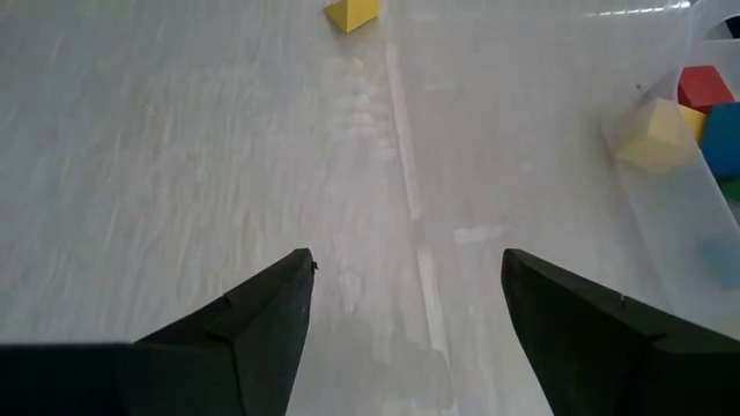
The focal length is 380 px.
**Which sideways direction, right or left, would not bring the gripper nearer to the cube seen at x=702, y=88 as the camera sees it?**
left

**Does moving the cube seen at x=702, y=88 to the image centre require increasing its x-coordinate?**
no

